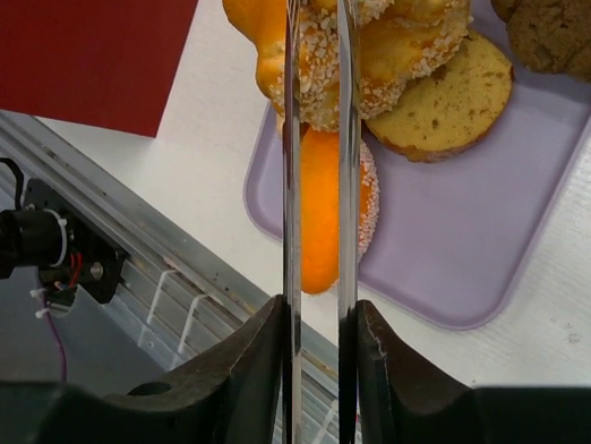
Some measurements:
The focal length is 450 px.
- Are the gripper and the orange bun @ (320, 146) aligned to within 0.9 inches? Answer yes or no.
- No.
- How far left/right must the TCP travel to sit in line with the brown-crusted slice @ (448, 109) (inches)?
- 2.8 inches to the right.
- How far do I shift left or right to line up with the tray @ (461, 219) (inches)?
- 3.3 inches to the right.
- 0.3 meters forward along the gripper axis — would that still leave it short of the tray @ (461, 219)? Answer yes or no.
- No.
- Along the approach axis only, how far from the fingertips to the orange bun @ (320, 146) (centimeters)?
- 14.8 centimeters.
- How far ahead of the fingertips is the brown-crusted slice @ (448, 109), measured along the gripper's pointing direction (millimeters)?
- 156 millimeters.
